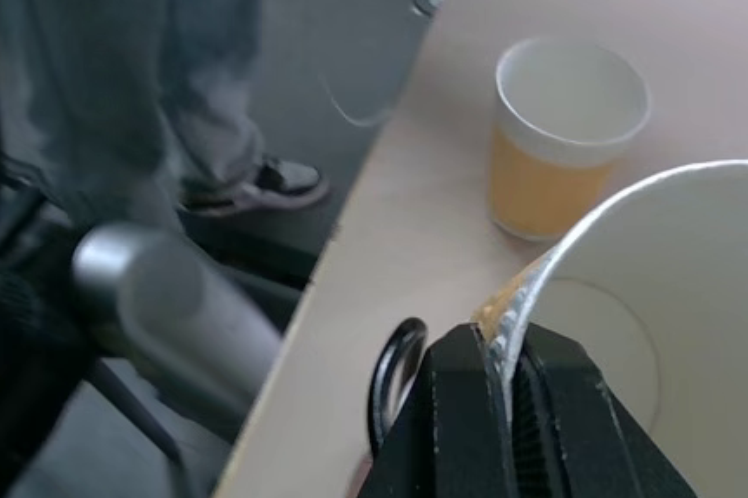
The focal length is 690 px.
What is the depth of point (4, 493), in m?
0.367
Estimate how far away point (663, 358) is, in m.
0.151
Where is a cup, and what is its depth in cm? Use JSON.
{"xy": [573, 108], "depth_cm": 34.7}
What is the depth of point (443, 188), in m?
0.382
